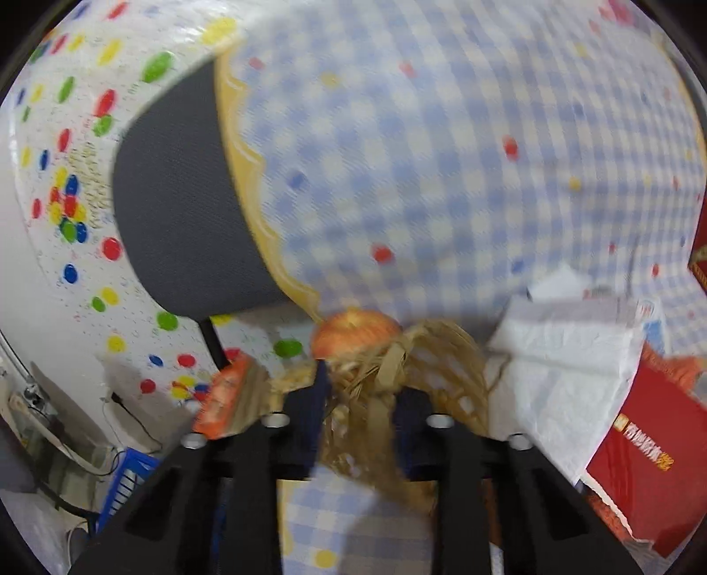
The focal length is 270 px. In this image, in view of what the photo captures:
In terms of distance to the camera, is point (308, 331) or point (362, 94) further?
point (308, 331)

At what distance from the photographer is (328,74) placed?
0.145 m

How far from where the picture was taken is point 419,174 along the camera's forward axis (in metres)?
0.167

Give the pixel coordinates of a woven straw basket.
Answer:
(424, 367)

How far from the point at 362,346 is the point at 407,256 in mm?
80

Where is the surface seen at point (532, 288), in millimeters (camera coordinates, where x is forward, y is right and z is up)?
(211, 161, 12)

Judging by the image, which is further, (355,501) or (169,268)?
(169,268)

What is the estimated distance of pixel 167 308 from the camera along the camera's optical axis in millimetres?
261

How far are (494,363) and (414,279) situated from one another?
9.5 cm

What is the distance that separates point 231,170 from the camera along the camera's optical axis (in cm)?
18.6

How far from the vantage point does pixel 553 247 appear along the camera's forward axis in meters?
0.187

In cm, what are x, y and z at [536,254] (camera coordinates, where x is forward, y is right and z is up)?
(19.1, 15.2, 4.0)

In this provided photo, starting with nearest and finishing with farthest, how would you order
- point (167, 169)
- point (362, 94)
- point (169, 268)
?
point (362, 94), point (167, 169), point (169, 268)

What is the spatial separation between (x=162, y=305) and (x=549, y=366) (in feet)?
1.221

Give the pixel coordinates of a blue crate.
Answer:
[128,478]

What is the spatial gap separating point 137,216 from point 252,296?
0.549 feet

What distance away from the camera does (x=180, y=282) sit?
0.239 m

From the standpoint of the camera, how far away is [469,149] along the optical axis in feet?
0.500

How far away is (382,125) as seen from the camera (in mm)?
155

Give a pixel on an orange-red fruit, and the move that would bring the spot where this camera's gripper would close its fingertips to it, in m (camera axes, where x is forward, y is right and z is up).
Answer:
(354, 339), offset (0.089, -0.001, 0.004)
